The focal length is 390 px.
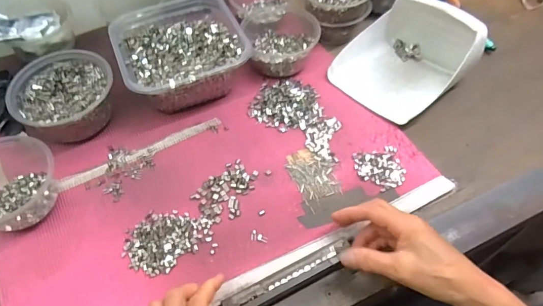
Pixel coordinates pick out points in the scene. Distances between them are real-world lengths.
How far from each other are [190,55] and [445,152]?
379 millimetres

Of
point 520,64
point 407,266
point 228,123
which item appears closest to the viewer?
point 407,266

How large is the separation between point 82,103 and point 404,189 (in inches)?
16.63

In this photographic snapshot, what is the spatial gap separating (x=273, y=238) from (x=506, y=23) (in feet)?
1.78

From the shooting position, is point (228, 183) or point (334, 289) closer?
point (334, 289)

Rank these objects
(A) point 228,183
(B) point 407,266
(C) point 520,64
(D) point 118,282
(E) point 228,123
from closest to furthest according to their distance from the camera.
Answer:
1. (B) point 407,266
2. (D) point 118,282
3. (A) point 228,183
4. (E) point 228,123
5. (C) point 520,64

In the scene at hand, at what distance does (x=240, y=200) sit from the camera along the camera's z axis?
0.47 meters

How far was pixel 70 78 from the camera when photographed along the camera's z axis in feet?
1.78

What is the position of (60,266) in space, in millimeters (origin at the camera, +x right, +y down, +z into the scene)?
(-236, 127, 418)

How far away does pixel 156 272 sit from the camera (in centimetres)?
42.0

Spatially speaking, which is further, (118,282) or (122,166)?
(122,166)

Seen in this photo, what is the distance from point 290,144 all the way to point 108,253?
0.863ft

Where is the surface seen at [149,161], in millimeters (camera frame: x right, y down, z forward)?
(-162, 12, 509)

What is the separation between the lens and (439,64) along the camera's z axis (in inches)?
24.29

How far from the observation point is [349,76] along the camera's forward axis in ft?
1.96

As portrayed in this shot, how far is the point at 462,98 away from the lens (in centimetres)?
57.8

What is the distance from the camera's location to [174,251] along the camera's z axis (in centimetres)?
43.1

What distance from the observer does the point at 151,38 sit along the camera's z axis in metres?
0.58

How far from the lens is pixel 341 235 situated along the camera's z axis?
0.44 meters

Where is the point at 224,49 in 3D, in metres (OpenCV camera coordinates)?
(-0.066, -0.144, 0.550)

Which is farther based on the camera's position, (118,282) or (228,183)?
(228,183)

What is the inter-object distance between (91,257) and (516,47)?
2.220 feet

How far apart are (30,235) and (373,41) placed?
556 millimetres
